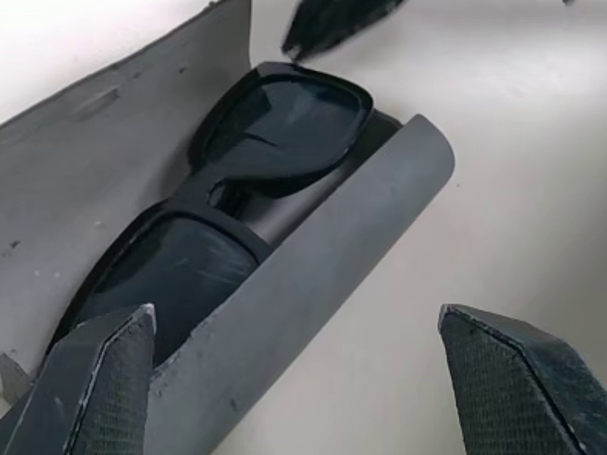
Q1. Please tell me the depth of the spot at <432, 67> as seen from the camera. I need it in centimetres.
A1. 28.2

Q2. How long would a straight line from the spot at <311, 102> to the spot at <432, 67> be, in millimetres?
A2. 85

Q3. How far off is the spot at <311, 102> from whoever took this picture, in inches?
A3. 8.7

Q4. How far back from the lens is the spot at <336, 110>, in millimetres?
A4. 219

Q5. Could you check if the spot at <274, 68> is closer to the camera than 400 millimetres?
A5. Yes.

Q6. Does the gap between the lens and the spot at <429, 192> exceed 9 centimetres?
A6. Yes.

